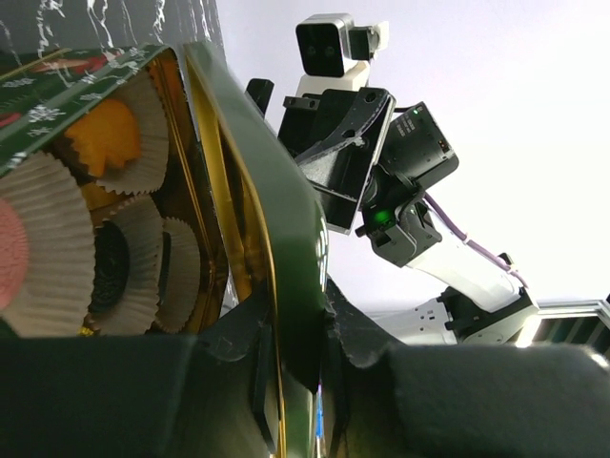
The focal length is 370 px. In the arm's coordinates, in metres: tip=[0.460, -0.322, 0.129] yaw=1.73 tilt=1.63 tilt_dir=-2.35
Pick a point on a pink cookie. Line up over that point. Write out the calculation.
Pink cookie: pixel (13, 239)
Where the gripper would land: (94, 297)
Error right in the image: about -0.031 m
Error up in the image: about -0.017 m (measured parallel to the ground, though from here the point appears above the landing spot)
Image right, in the arm's axes = (cos(yaw), sin(yaw)) = (cos(1.73), sin(1.73)) = (-0.159, 0.987)
Image up, in the arm's axes = (-sin(yaw), cos(yaw)) = (-0.987, -0.159)
Move = error right * image right + error up * image up = -0.031 * (-0.159, 0.987) + (-0.017) * (-0.987, -0.159) = (0.022, -0.028) m
Goal = tip + move = (0.460, -0.322) + (0.022, -0.028) = (0.482, -0.350) m
Length of the move = sqrt(0.022^2 + (-0.028)^2) = 0.036 m
Lined up before moving (within 0.02 m)? 0.036 >= 0.02, so no
